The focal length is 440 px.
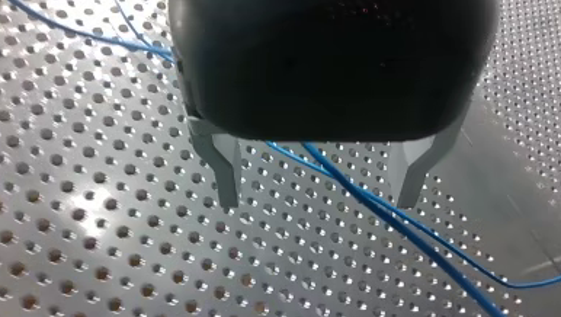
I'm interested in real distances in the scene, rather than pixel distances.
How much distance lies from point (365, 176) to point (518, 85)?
0.282 m

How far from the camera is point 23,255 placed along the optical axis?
0.254 m

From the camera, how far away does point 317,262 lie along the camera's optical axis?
31.7 centimetres

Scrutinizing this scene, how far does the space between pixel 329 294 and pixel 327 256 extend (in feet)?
0.089

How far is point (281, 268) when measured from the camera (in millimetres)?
306

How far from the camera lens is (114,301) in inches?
10.26

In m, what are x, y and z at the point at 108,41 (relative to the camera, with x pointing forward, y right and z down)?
(0.344, -0.132, -0.089)

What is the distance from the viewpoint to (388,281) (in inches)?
13.02

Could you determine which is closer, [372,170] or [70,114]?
[70,114]

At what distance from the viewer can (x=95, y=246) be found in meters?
0.273

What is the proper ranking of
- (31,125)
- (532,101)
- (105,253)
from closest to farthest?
(105,253) → (31,125) → (532,101)

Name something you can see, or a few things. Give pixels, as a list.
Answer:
- blue cable (381, 213)

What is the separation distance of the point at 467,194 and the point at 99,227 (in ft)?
1.031

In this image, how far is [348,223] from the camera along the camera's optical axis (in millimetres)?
344

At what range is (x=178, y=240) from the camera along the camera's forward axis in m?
0.289

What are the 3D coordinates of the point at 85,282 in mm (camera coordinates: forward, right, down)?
(258, -114, 73)

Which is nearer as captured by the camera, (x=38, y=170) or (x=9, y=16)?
(x=38, y=170)

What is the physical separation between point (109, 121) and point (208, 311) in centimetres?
14.9
